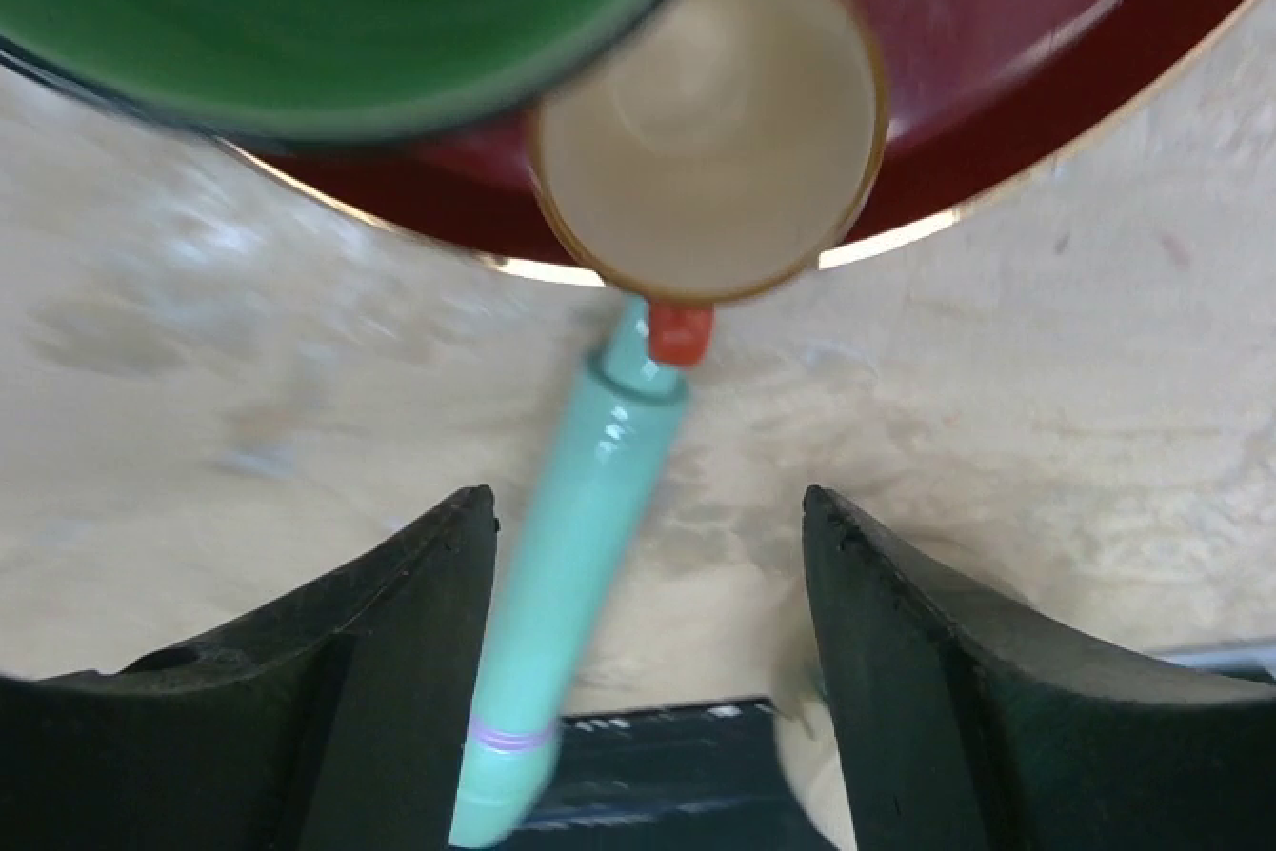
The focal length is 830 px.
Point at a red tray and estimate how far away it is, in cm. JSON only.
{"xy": [1035, 27], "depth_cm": 19.5}
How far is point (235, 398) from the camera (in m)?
0.232
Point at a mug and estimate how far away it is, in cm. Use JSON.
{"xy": [703, 147], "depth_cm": 14.7}
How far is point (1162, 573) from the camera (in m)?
0.321
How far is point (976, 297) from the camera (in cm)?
24.0
